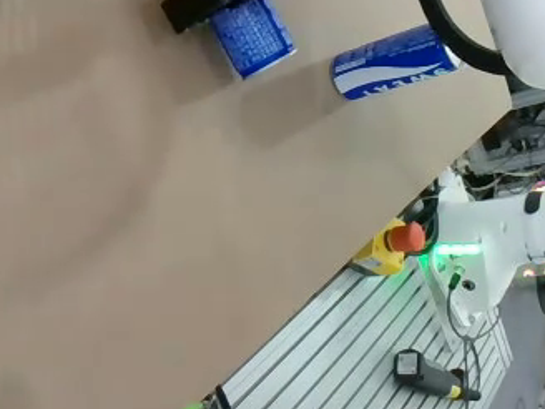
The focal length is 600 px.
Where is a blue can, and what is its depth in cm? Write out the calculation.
Position in the image: (406, 59)
Opposite edges: (386, 38), (400, 86)
Size in the image = √((400 - 386)² + (86 - 38)²) = 50 px
Physical size ≈ 5.0 cm
Depth = focal length · physical size / size in the image = 600 · 5.0 / 50 = 60.0 cm
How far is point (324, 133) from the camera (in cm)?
58.9
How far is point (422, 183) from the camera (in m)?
0.735
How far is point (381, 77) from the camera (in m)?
0.589
